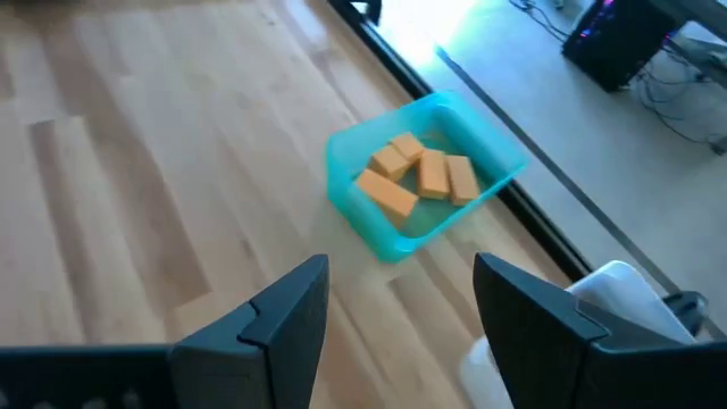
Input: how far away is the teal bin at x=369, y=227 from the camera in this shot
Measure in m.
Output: 0.333
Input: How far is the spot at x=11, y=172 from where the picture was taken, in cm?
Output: 31.4
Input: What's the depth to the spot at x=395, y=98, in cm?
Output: 49.7
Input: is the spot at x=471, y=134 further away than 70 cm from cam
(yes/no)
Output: No.
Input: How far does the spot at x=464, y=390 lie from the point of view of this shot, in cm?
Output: 30.7
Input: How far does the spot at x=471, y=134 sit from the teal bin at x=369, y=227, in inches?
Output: 7.4
